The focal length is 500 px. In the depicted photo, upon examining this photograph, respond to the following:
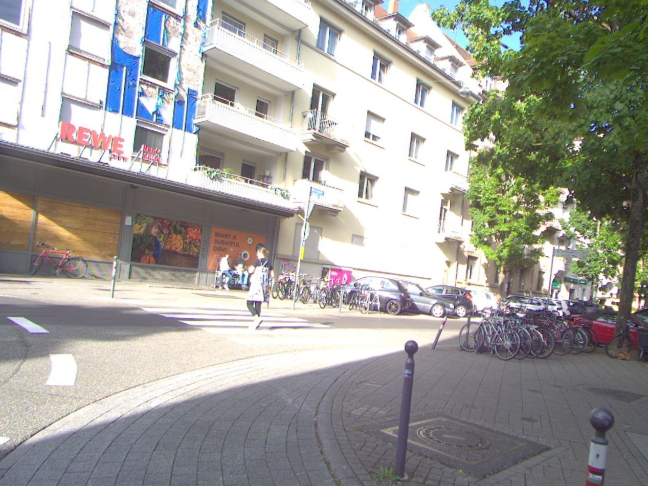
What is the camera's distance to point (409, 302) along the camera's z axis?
69.0 feet

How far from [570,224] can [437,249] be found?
55.0 ft

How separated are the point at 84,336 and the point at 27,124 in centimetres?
1210

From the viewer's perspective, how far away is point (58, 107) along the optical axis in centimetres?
1815

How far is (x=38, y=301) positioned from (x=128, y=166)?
28.8ft

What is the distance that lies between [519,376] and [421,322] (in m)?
10.3

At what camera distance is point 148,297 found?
1509cm

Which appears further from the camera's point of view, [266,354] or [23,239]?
[23,239]

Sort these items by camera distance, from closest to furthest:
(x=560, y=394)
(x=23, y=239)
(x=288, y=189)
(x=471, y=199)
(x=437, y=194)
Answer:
(x=560, y=394)
(x=23, y=239)
(x=288, y=189)
(x=471, y=199)
(x=437, y=194)

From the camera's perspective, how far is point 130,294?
50.5ft

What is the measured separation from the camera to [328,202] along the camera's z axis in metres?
25.1

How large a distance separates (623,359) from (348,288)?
1149 cm

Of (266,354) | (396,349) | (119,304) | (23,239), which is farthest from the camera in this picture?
(23,239)

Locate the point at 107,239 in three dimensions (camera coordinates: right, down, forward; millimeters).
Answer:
(-7612, -71, 19170)

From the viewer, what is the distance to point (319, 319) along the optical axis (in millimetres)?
14787

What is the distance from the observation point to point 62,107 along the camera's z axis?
18.4 meters

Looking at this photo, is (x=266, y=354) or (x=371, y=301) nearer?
(x=266, y=354)

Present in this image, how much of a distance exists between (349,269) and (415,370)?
61.9ft

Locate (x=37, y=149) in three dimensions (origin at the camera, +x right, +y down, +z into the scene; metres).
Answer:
(-8.13, -2.54, 15.96)

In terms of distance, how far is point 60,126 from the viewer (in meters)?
18.3

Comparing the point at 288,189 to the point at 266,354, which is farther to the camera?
the point at 288,189

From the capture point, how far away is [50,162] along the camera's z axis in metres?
16.4

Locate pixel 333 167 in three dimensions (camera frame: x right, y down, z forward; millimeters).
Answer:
(539, -3712, 26468)
